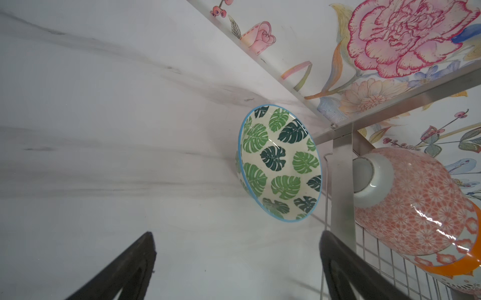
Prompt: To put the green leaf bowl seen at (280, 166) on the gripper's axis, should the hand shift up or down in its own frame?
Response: down

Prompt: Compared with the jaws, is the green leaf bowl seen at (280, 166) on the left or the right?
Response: right

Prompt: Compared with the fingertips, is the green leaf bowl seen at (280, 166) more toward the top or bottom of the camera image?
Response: top

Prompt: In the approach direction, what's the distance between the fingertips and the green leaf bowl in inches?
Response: 5.4 inches

